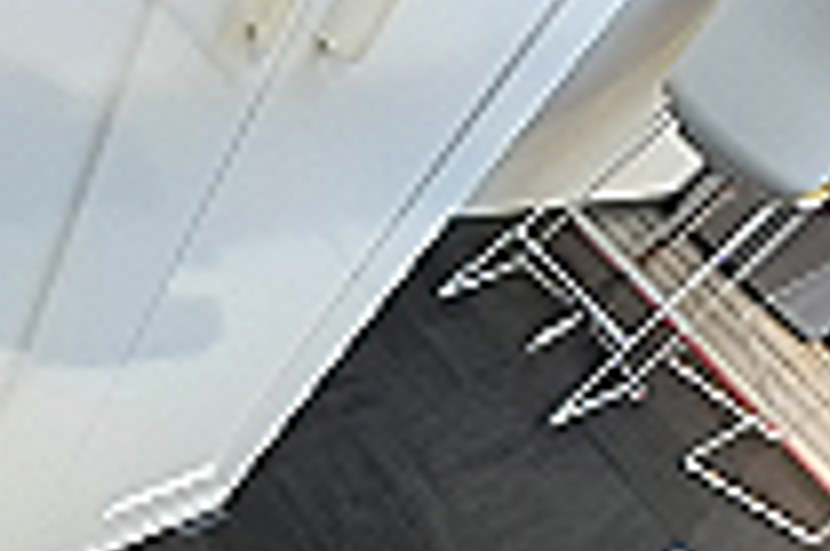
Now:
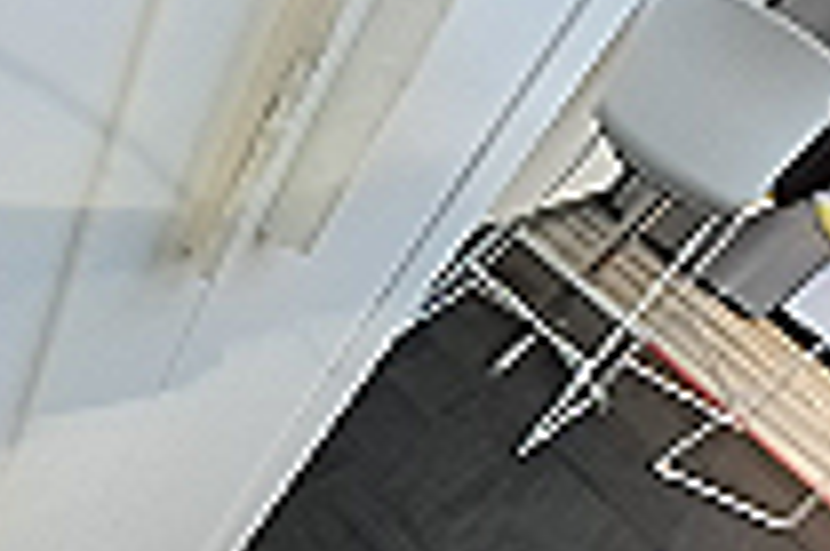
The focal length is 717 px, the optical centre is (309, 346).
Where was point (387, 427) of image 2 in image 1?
[418, 379]
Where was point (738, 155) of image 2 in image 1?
[810, 144]
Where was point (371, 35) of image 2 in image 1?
out of view
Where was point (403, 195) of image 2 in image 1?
[456, 57]
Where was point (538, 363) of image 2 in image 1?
[577, 347]
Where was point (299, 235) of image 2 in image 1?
[354, 37]
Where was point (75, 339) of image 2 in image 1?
[143, 102]
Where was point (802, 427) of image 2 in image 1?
out of view
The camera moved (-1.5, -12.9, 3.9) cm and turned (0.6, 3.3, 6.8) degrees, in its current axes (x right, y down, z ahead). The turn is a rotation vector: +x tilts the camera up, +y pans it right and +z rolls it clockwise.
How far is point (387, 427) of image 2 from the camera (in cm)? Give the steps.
In image 1: (418, 379)
Lens distortion: small
Without the rotation = (418, 379) rotated by (-0.6, -3.3, -6.8) degrees = (380, 376)
Disparity in y = 376 - 427 = -51 px
Pixels from centre = 376 - 346 = 30 px
Depth = (focal length × move down - pixels from centre × move ahead) / disparity = (717 × (-12.9) - 30 × 3.9) / (-51) = (-9249.3 - 117) / (-51) = -9366.3 / (-51) = 183.7 cm
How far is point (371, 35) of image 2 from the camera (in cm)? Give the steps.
In image 1: out of view, so can't triangulate
Depth by eye ≈ 35.7 cm
